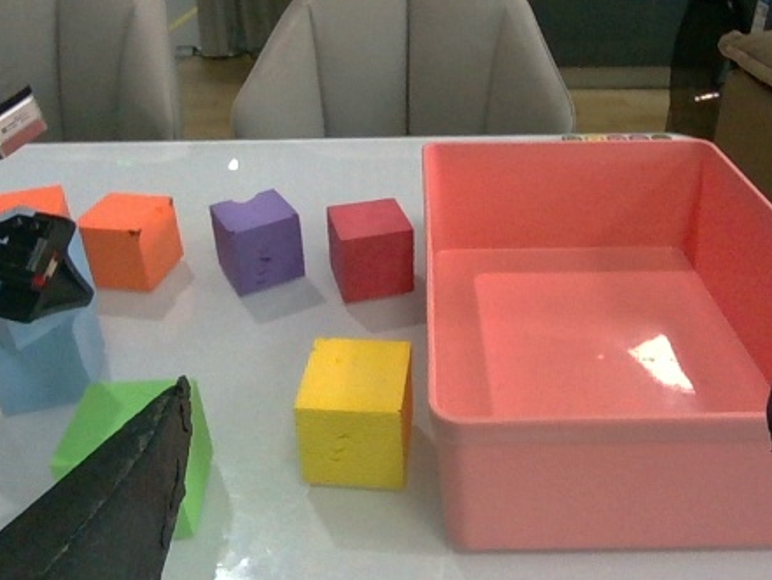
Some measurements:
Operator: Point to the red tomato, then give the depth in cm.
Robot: not visible
